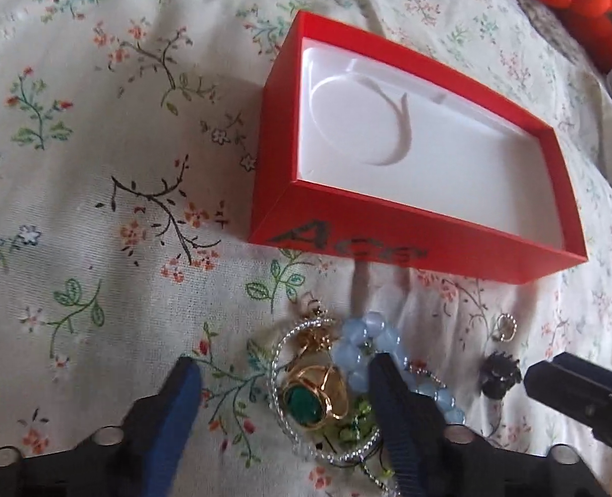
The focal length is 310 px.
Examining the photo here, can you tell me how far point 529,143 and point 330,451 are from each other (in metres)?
0.211

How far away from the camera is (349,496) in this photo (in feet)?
0.438

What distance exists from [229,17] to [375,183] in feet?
0.471

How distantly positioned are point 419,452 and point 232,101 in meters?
0.169

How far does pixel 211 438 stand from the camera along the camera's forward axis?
0.398 ft

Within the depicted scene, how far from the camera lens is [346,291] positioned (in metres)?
0.168

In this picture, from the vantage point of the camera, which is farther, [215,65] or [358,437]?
[215,65]

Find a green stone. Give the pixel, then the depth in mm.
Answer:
(312,398), 135 mm

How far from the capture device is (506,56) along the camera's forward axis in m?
0.361

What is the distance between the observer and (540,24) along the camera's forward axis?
0.495m

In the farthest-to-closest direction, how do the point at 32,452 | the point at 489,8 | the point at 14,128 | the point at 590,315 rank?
the point at 489,8 > the point at 590,315 > the point at 14,128 > the point at 32,452

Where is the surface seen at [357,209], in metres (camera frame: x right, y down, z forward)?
(0.018, -0.013, 0.124)

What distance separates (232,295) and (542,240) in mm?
169

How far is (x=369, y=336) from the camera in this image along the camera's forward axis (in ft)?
0.540

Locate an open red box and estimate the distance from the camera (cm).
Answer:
(413, 245), 15.4 cm

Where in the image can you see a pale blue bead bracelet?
(363, 343)

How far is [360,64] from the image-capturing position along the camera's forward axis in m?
0.162

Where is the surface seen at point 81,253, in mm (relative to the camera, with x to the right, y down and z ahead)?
(-84, 1, 120)

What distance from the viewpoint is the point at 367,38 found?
152mm
